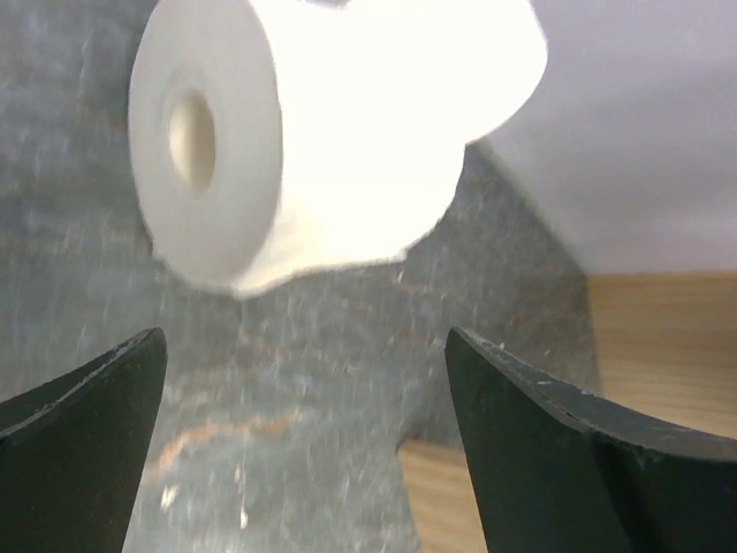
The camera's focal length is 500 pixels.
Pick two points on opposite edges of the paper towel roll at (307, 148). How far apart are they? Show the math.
True size ≈ 14.5 cm
Endpoints: (130, 148), (462, 148)
Size in pixels = 462 − 130 = 332 px
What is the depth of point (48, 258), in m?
0.201
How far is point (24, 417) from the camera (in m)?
0.082
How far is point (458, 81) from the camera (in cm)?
25.2
